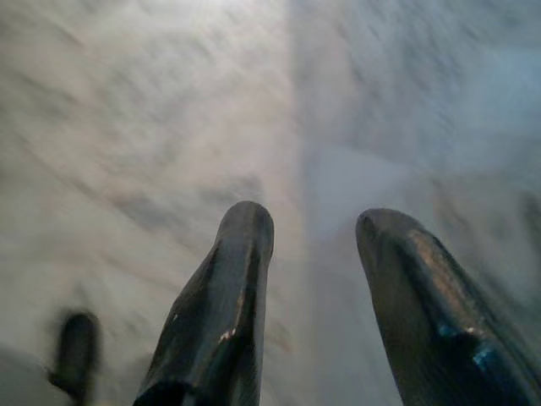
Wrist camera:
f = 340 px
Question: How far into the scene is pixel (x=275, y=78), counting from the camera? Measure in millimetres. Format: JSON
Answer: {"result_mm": 682}

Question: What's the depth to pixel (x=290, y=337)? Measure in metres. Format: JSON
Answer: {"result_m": 0.623}

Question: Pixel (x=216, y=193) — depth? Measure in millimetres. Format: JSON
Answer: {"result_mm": 645}

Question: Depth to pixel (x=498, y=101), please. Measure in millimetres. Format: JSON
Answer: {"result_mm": 842}

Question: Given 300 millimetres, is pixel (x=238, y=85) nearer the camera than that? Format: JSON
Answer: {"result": false}

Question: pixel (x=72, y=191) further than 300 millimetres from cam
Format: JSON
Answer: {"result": true}

